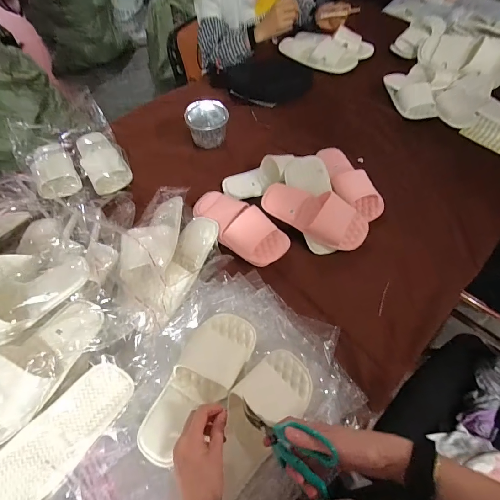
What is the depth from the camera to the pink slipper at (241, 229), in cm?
69.7
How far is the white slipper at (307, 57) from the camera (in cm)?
107.2
